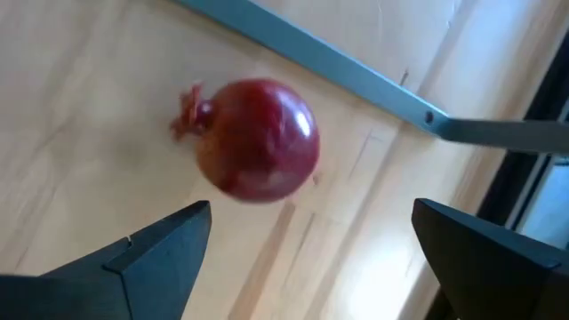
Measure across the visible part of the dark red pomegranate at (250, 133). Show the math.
Physical span ~ 4.6 cm
Endpoints: (218, 92), (295, 190)
Span in pixels = sqrt((295 - 218)**2 + (190 - 92)**2) = 125 px
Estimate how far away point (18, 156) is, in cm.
10.3
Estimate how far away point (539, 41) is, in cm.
19.5
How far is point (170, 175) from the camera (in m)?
0.12
